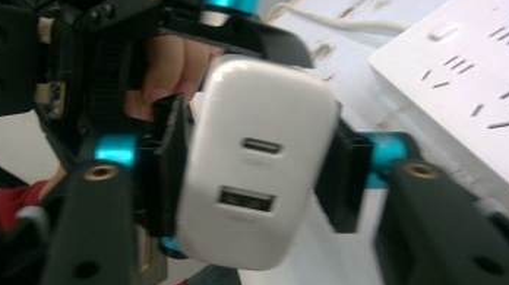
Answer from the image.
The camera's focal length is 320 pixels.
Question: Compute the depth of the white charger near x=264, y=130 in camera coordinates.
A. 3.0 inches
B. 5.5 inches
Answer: A

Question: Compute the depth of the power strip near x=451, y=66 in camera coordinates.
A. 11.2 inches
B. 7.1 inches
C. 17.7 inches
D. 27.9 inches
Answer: B

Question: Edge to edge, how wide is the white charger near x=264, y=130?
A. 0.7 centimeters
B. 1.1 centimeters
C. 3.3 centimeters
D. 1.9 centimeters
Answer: C

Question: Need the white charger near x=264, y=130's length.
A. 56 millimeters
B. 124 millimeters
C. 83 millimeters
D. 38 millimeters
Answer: A

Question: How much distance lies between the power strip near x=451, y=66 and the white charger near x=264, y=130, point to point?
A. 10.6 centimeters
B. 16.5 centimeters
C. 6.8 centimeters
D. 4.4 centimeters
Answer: B

